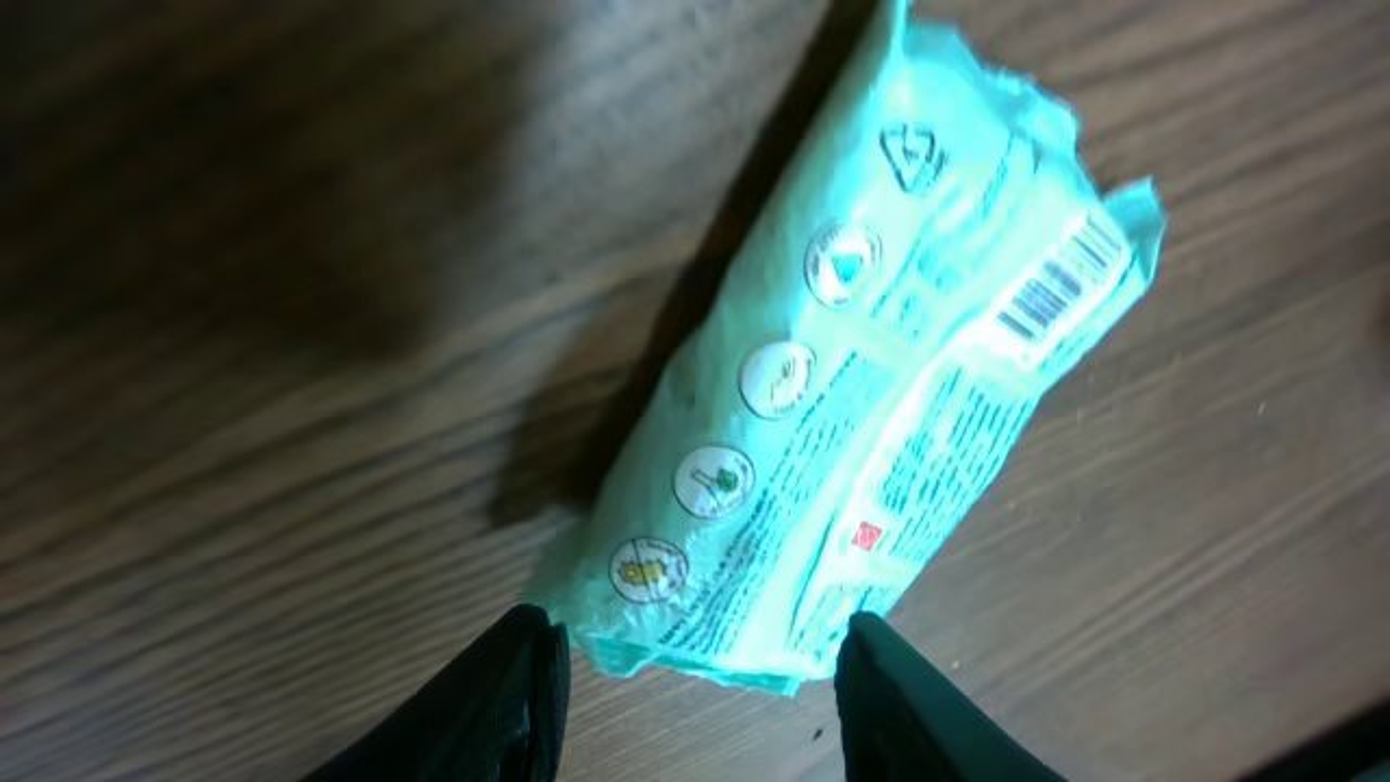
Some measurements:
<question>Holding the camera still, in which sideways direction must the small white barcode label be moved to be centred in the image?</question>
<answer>left</answer>
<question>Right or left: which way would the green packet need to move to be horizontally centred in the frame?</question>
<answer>left</answer>
